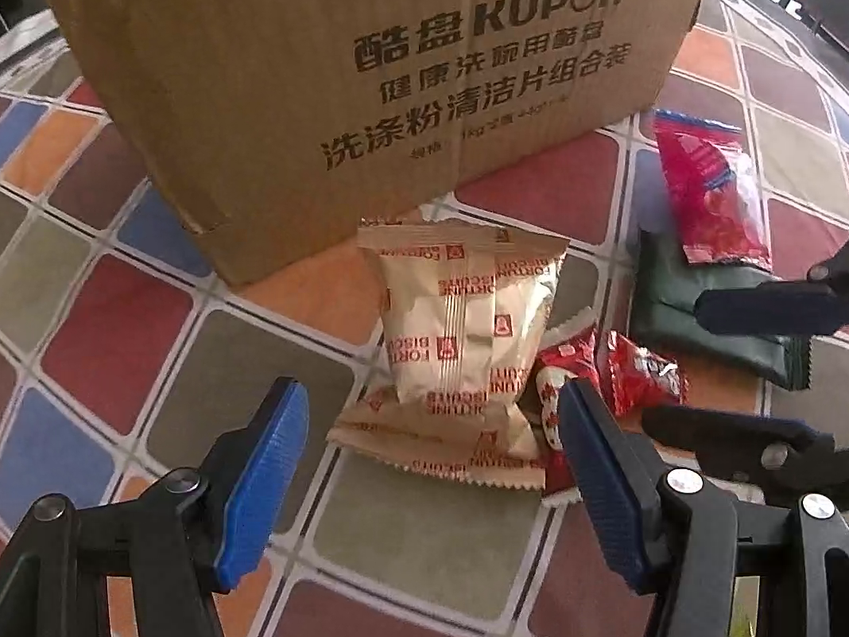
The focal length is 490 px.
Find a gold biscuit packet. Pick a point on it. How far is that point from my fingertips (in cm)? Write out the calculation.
Where the fingertips would meet: at (431, 388), depth ≈ 13.1 cm
Gold biscuit packet: at (471, 292), depth ≈ 13.9 cm
Forward = object depth − fingertip depth = 13.9 − 13.1 = 0.8 cm
Right of the fingertips ≈ 1.1 cm
Down from the fingertips ≈ -2.6 cm
Straight-line distance = √(forward² + right² + down²) = √(0.8² + 1.1² + (-2.6)²) = 2.9 cm
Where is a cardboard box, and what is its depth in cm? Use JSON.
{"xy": [329, 12], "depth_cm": 10.8}
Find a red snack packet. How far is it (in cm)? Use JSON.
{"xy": [709, 174], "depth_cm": 17.9}
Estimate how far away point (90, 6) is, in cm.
7.3
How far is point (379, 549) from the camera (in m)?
0.140
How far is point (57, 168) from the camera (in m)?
0.234
